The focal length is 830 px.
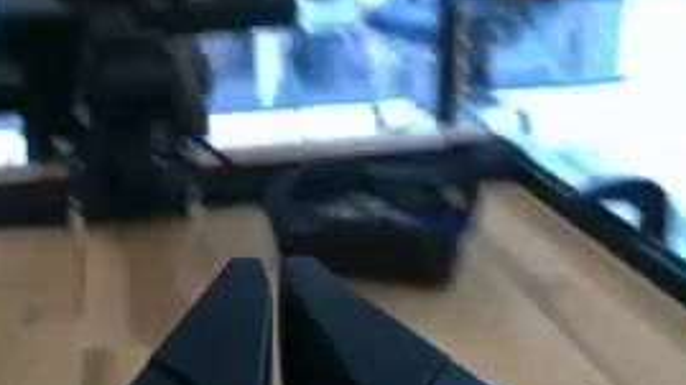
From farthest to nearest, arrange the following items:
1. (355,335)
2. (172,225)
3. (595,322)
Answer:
(172,225) → (595,322) → (355,335)

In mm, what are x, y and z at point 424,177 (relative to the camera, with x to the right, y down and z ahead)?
(64, -13, 697)

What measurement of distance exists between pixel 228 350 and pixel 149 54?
2.117ft

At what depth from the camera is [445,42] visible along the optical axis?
2.721 m

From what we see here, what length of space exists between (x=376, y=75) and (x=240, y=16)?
3010mm

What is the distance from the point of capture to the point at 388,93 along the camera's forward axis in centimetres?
359.4

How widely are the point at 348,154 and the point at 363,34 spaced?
2.765m

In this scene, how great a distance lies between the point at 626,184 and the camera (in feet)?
2.410

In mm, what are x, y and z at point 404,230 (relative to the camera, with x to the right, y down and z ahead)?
(41, 27, 610)

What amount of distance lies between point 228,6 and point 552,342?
1.017 feet

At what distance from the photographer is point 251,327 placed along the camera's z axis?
83mm

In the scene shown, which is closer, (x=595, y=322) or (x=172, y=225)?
(x=595, y=322)

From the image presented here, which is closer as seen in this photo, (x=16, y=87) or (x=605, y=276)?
(x=605, y=276)

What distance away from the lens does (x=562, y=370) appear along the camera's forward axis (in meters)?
0.532

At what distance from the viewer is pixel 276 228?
639 mm

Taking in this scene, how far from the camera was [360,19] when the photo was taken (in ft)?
11.463

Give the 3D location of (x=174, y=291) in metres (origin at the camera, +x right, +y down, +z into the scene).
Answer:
(-0.125, 0.074, 0.609)

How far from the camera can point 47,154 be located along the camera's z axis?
3.348 ft

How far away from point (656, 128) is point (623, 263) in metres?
3.342

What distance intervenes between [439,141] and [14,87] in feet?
1.799

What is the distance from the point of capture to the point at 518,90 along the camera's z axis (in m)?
3.798

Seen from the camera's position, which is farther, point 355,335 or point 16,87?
point 16,87

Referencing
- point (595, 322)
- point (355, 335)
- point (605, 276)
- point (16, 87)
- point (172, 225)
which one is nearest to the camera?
point (355, 335)
